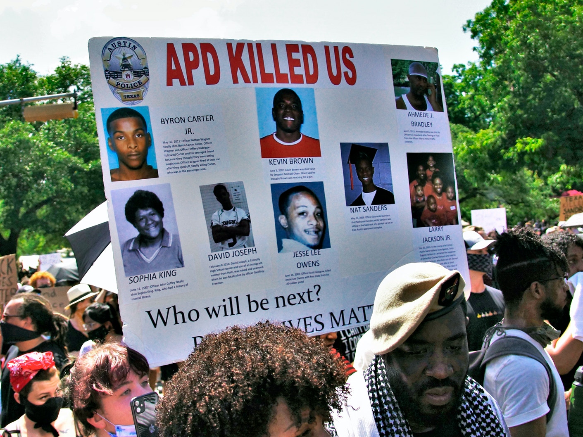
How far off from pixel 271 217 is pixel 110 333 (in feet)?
7.44

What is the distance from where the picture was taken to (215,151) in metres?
2.87

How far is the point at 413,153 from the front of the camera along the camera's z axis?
3.47 m

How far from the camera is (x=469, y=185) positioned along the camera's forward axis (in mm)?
33829

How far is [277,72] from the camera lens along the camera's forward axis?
309cm

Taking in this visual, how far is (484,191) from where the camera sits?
33505mm

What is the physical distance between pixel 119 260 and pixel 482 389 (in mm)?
1523

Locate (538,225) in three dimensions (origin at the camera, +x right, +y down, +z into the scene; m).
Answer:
(11.84, 0.36, 30.56)

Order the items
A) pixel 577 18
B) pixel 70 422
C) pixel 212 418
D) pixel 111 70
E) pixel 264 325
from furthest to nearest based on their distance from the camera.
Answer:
pixel 577 18 → pixel 70 422 → pixel 111 70 → pixel 264 325 → pixel 212 418

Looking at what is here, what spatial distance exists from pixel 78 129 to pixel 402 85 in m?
25.1

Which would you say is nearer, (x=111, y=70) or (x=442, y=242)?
(x=111, y=70)

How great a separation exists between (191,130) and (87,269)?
4.53 ft

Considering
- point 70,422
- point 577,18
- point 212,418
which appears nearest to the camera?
point 212,418

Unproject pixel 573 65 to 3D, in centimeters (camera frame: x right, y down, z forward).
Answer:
(945, -515, 2153)

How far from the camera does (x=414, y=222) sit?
11.3ft

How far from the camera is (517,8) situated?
24916mm

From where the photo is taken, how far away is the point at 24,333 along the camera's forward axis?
4802mm

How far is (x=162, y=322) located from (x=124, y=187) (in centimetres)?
60

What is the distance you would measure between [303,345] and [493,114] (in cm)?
2499

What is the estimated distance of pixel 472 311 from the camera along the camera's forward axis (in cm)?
432

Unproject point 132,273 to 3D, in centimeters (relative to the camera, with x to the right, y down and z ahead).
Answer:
(-68, 24, 264)

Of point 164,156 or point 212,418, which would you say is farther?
point 164,156

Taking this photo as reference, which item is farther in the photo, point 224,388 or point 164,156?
point 164,156
